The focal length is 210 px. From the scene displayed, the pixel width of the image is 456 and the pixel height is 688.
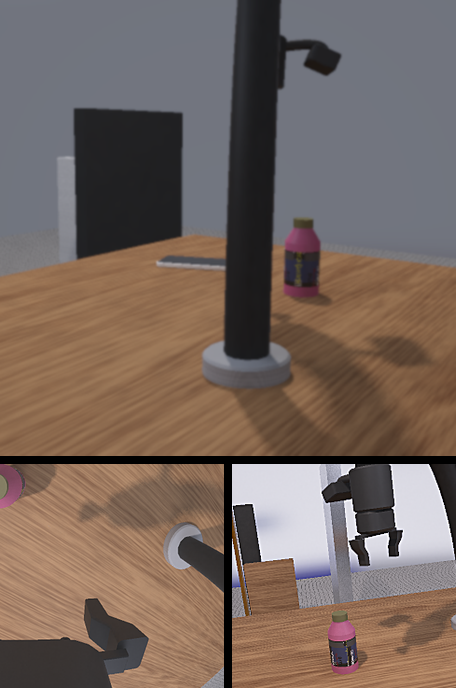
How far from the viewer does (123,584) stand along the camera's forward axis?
0.40m

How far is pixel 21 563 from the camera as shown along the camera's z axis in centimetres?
32.0

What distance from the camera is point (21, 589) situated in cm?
34.1

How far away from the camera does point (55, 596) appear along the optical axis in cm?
36.8

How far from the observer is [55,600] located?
0.37 metres

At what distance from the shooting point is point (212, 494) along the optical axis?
0.39 m

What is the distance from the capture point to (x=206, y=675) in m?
0.75

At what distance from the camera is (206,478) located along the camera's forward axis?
366 mm
